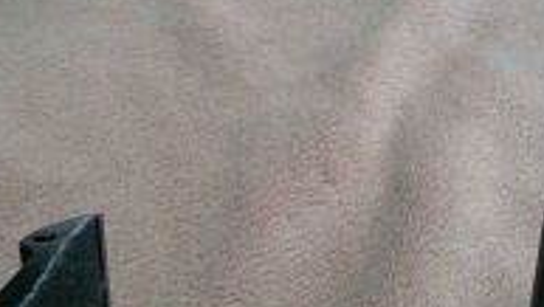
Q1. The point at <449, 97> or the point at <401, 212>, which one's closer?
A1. point at <401, 212>

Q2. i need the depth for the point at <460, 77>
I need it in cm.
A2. 25.3

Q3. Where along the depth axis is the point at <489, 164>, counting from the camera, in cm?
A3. 22.2

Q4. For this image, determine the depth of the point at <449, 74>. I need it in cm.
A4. 25.4

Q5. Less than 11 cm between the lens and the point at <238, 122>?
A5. no

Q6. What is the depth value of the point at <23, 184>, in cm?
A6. 23.0

